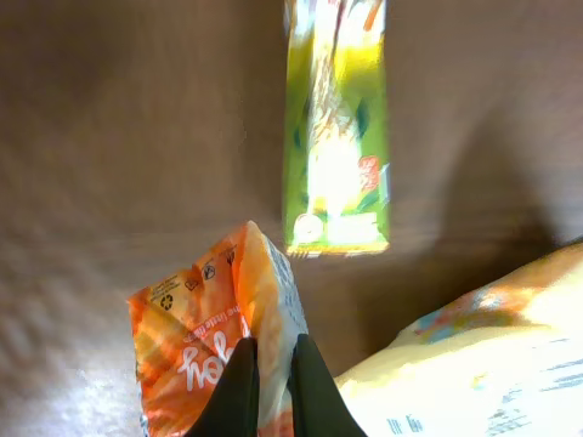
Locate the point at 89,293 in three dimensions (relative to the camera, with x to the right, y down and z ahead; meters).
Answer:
(-0.141, 0.052, 0.269)

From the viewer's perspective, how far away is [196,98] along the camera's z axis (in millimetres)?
234

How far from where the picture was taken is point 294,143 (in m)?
0.194

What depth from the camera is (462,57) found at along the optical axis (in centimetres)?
22.1

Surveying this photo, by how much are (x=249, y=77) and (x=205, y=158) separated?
0.055 m

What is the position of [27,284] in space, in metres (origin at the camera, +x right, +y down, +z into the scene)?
(-0.186, 0.046, 0.269)

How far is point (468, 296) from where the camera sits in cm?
23.5

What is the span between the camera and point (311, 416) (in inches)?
2.47

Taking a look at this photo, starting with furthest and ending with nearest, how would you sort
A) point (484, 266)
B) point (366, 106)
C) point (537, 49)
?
point (484, 266) > point (537, 49) > point (366, 106)

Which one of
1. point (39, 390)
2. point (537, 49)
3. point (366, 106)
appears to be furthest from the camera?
point (39, 390)

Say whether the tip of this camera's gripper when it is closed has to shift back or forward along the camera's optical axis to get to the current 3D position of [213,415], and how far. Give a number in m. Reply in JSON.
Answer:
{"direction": "back", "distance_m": 0.033}

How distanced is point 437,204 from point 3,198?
0.922 feet

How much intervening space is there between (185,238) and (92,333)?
0.103m

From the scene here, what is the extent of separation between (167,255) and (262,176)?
8.4cm

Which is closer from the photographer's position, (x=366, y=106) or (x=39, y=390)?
(x=366, y=106)

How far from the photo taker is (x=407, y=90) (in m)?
0.227

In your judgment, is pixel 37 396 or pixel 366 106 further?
pixel 37 396

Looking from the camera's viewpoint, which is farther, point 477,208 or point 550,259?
point 477,208

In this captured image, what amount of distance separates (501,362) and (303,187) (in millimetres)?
139

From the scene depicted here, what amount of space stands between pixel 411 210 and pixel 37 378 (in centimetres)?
29.6

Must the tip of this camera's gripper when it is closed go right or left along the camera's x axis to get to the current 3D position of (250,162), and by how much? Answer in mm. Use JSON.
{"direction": "left", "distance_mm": 21}

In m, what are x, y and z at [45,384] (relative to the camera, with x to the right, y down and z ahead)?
(-0.186, 0.125, 0.290)

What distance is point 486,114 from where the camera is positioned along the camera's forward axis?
22.8 cm

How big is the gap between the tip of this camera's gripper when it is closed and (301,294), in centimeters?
16.7

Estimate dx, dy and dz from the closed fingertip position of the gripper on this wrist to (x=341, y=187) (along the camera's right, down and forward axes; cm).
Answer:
(2.8, -4.9, 9.6)

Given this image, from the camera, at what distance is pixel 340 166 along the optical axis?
7.40 inches

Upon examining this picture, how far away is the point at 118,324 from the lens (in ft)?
0.897
